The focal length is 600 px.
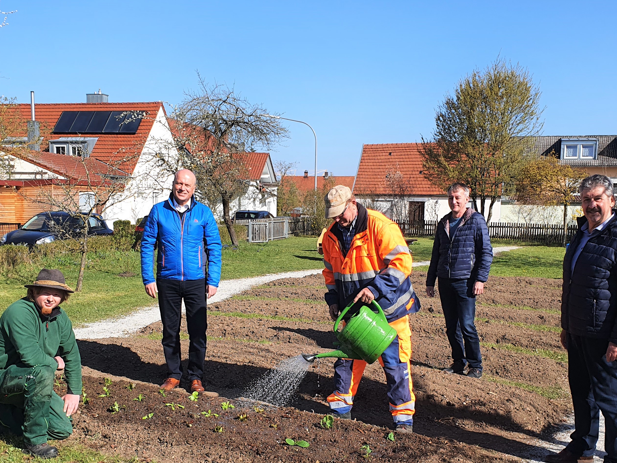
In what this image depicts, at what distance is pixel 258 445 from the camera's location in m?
4.18

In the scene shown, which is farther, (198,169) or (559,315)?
(198,169)

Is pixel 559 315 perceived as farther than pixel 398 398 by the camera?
Yes

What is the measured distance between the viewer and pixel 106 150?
31.9 metres

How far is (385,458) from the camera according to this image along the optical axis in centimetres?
396

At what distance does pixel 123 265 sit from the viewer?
51.8ft

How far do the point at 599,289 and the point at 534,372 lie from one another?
3.02 meters

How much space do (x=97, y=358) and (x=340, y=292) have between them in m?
3.36

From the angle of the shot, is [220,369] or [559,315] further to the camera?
[559,315]

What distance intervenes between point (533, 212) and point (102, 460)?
3732 cm

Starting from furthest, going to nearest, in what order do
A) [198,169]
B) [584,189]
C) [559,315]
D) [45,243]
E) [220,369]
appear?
[198,169], [45,243], [559,315], [220,369], [584,189]

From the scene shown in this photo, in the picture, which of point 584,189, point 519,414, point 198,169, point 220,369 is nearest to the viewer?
point 584,189

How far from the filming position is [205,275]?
226 inches

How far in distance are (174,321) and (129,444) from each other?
156 centimetres

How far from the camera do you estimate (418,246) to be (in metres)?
26.7

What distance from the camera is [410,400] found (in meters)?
4.60

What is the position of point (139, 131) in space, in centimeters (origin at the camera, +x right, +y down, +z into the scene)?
(-910, -539, 3268)

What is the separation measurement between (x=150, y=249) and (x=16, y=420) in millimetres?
1910

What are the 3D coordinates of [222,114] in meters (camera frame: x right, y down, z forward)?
(-3.14, -4.25, 21.96)

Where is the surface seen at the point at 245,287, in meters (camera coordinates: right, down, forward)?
(-1.39, 1.23, 13.22)

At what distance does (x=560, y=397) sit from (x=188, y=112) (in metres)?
18.4

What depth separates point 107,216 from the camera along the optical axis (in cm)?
2731

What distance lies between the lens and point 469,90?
28308 millimetres
